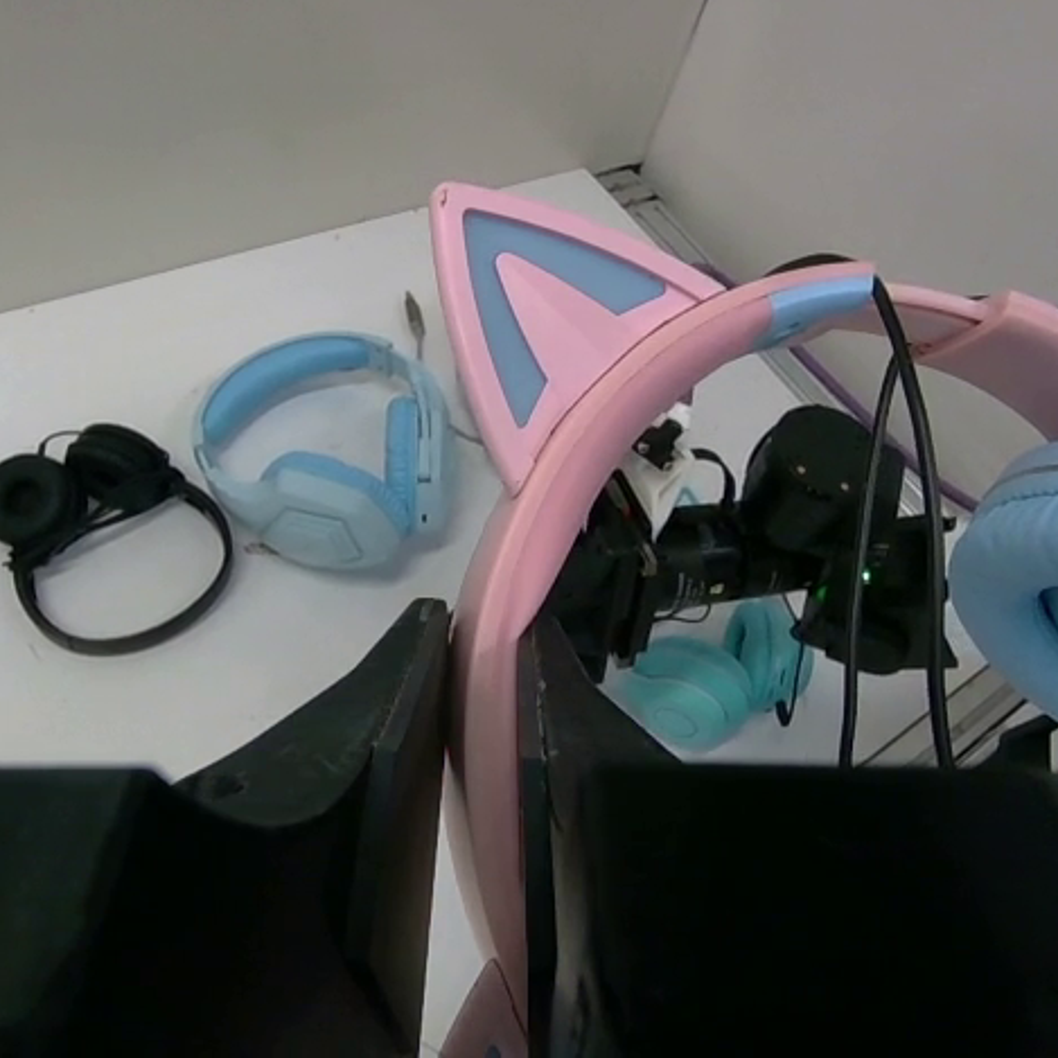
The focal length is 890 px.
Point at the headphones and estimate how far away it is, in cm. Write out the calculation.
Position in the image: (316, 506)
Edge pixels: (201, 467), (447, 439)
Apparent span = sqrt((447 - 201)^2 + (467 - 439)^2) = 248 px
True span: about 18.9 cm
Depth = focal length * true span / apparent span = 890 * 18.9 / 248 = 67.8 cm
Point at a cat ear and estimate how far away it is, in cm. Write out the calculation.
Position in the image: (551, 292)
Edge pixels: (431, 202), (600, 373)
Apparent span = sqrt((600 - 431)^2 + (373 - 202)^2) = 240 px
True span: about 3.8 cm
Depth = focal length * true span / apparent span = 890 * 3.8 / 240 = 14.1 cm
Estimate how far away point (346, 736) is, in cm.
9.0
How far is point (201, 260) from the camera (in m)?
0.829
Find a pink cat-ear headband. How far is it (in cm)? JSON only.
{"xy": [580, 330], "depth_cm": 14.1}
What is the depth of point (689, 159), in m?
1.031
